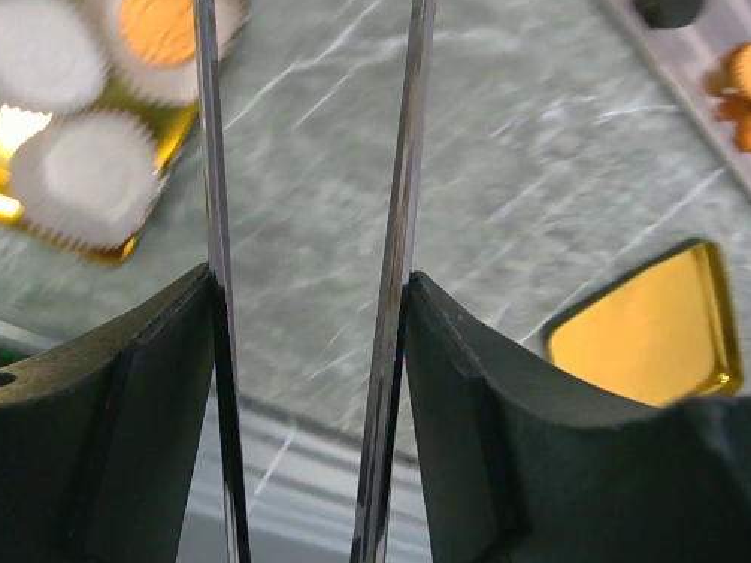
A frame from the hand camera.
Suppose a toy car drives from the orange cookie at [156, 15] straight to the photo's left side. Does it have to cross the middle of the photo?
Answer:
No
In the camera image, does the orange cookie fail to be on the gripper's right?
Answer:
Yes
